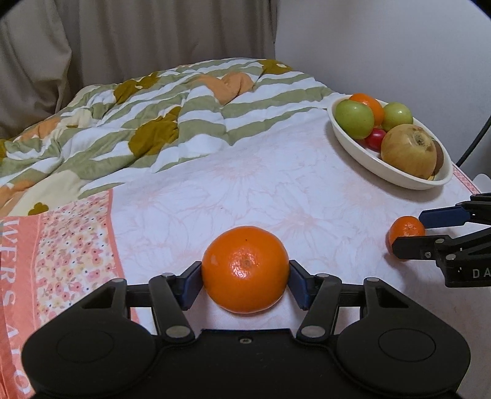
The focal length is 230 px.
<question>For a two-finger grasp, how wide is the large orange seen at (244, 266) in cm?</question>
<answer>Edge to edge, the large orange seen at (244, 266) spans 5.3 centimeters.</answer>
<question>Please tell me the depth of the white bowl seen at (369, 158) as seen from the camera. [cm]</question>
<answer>The camera is separated from the white bowl seen at (369, 158) by 21.0 centimeters.</answer>
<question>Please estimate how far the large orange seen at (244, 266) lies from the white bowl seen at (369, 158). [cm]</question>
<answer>The vector from the large orange seen at (244, 266) to the white bowl seen at (369, 158) has a length of 17.7 centimeters.</answer>
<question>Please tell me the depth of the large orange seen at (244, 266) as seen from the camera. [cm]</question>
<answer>Along the camera's viewing axis, the large orange seen at (244, 266) is 12.5 centimeters out.</answer>
